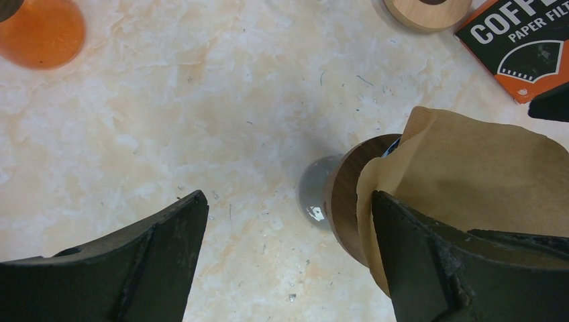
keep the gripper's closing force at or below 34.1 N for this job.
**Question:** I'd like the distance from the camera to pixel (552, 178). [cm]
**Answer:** 12.4

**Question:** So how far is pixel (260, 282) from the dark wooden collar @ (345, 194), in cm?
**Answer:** 18.5

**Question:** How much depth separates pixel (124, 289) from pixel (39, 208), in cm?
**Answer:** 22.4

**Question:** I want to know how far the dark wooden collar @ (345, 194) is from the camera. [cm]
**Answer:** 19.8

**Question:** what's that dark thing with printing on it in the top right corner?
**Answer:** it's a box of paper filters.

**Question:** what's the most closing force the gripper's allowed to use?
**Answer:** 34.1 N

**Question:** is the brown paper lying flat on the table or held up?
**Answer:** held up

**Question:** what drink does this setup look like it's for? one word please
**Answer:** coffee

